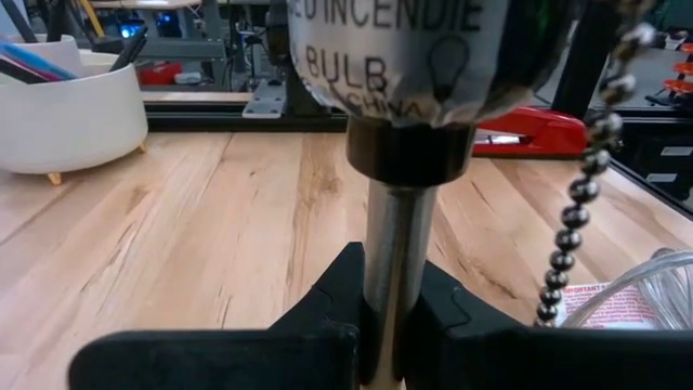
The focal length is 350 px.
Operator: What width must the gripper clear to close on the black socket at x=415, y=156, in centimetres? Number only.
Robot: 1.0
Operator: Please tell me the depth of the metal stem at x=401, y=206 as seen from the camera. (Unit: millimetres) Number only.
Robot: 63
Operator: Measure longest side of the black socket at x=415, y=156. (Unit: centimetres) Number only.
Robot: 2.2
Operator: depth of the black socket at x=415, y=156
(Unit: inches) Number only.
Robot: 2.3
